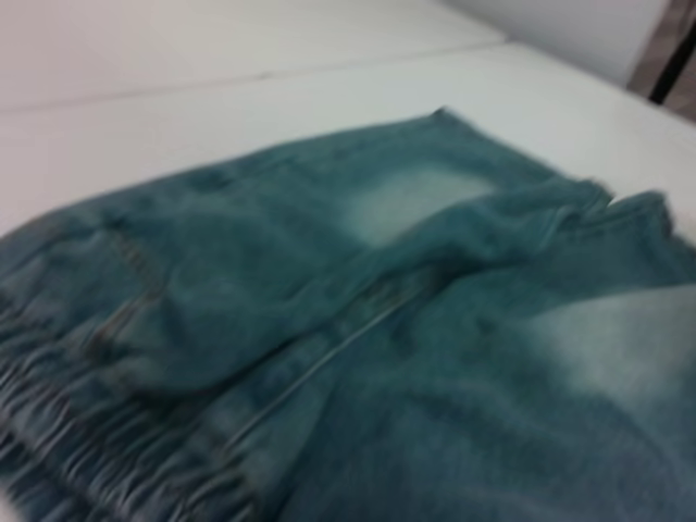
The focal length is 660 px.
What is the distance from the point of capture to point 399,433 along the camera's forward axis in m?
0.301

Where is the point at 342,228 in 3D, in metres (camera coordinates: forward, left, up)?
(0.421, -0.001, 0.022)

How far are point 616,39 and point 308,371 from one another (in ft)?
2.597

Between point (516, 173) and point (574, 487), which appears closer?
point (574, 487)

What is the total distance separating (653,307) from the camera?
0.445 metres

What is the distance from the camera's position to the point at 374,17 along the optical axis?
85.4 cm

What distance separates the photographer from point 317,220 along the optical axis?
16.57 inches

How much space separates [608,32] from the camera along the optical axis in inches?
35.80

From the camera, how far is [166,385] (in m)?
0.282

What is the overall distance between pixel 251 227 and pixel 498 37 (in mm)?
673

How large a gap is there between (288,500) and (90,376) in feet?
0.315

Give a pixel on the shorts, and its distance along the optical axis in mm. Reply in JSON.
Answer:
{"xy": [359, 326], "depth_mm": 346}

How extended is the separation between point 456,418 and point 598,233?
238 mm

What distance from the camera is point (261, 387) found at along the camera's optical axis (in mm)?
299

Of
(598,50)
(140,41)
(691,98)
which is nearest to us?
(140,41)

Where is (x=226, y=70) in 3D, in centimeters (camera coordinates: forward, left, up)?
(59.9, 10.3, 17.5)

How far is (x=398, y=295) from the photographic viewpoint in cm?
37.2

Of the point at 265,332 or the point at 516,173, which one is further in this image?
the point at 516,173
